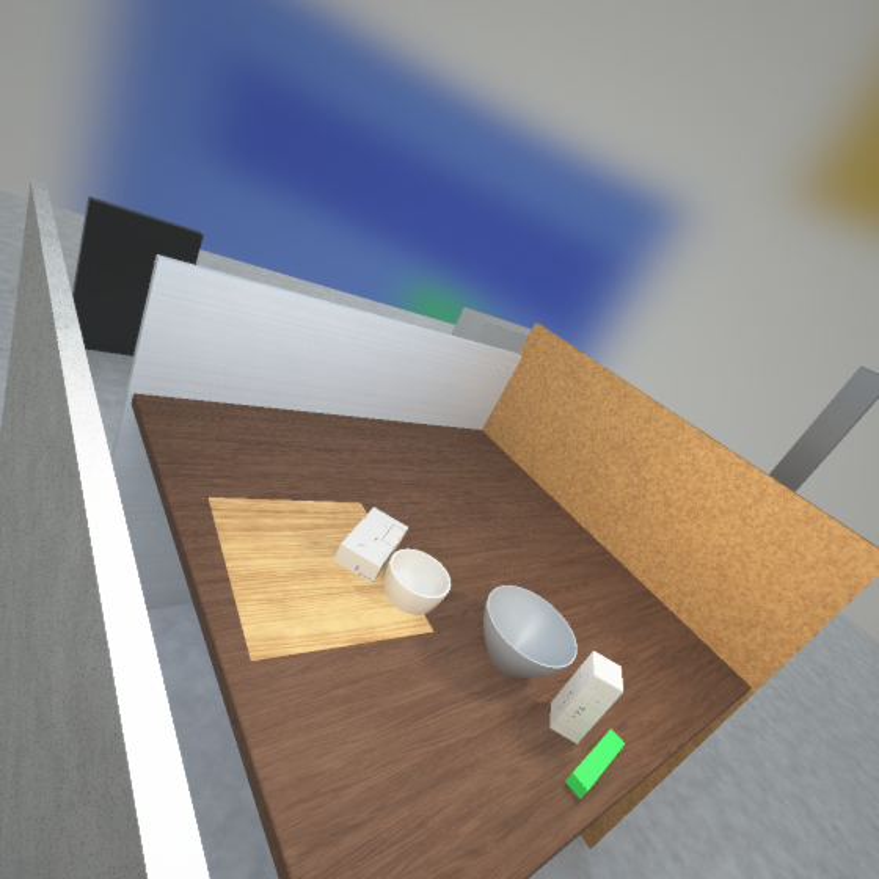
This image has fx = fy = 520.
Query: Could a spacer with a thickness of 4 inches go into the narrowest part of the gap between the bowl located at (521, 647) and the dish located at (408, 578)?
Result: no
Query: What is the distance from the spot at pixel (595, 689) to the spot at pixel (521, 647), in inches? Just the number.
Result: 7
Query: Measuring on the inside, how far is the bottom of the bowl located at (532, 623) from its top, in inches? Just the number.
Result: 4
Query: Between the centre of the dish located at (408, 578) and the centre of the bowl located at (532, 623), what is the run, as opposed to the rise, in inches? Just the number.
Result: 8
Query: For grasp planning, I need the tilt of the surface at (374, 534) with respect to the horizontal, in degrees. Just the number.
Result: 0
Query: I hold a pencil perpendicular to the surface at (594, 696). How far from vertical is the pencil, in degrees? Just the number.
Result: 90
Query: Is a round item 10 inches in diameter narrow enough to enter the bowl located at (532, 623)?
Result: no
